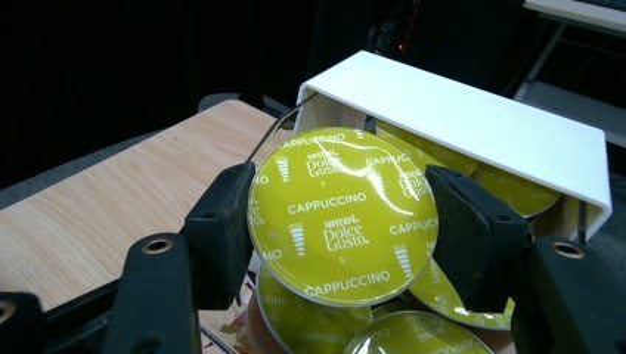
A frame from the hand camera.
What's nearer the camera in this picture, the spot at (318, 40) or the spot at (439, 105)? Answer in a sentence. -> Of the spot at (318, 40) and the spot at (439, 105), the camera is closer to the spot at (439, 105).
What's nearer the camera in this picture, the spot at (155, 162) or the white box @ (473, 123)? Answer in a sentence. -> Of the spot at (155, 162) and the white box @ (473, 123), the camera is closer to the white box @ (473, 123).
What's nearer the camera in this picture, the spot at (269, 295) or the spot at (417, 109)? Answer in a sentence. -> Of the spot at (269, 295) and the spot at (417, 109), the camera is closer to the spot at (269, 295).
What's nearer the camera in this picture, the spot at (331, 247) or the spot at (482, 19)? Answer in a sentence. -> Of the spot at (331, 247) and the spot at (482, 19), the camera is closer to the spot at (331, 247).
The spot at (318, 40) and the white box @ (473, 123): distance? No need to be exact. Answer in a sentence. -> The 3D distance between the spot at (318, 40) and the white box @ (473, 123) comes to 47 inches.
